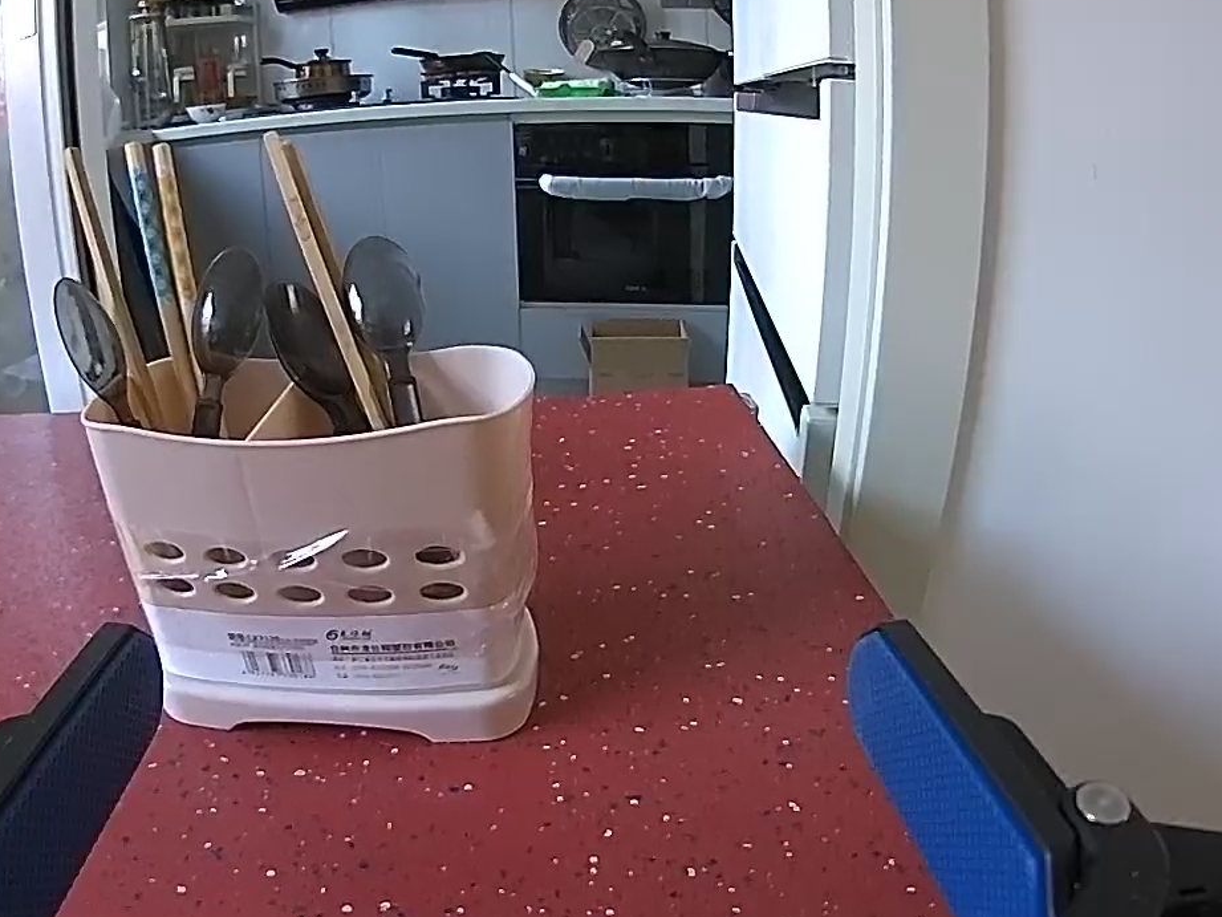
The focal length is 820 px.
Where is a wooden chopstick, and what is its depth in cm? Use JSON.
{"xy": [307, 219], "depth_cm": 31.5}
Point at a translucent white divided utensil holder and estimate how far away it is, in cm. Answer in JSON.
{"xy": [350, 579], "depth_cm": 26.5}
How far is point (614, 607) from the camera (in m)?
0.368
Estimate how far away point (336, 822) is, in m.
0.250
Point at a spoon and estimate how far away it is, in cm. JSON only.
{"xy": [388, 309], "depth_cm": 31.1}
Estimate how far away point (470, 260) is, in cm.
203.8
